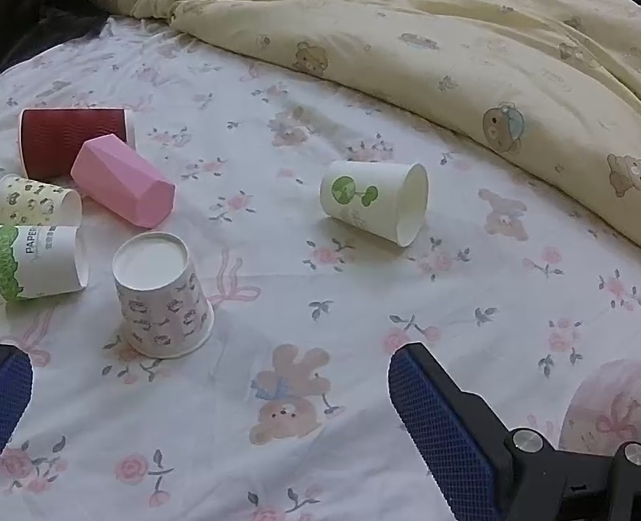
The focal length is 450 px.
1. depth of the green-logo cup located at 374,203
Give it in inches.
14.1 in
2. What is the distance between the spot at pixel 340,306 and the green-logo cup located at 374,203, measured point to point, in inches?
3.4 in
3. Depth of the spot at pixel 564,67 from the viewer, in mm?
509 mm
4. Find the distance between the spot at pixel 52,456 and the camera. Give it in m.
0.228 m
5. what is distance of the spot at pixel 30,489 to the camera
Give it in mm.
206 mm
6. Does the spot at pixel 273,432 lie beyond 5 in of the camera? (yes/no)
yes
